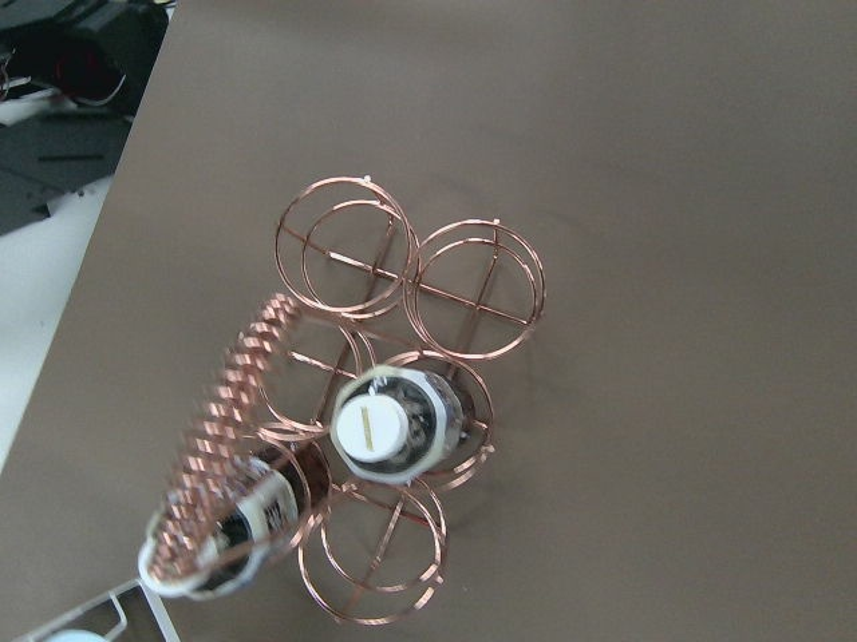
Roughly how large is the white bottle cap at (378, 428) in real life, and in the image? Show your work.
Actual span ≈ 3.8 cm
Edges: (334, 428), (407, 428)
Span in the image = 407 - 334 = 73 px
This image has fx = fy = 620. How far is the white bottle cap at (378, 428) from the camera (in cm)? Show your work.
Distance = focal length × actual span / span in the image = 620 × 3.8 / 73 = 32.3 cm
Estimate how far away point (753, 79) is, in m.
0.48
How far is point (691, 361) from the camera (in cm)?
46.0
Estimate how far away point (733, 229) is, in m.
0.47
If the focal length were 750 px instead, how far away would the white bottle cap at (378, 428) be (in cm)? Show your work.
Distance = focal length × actual span / span in the image = 750 × 3.8 / 73 = 39.0 cm
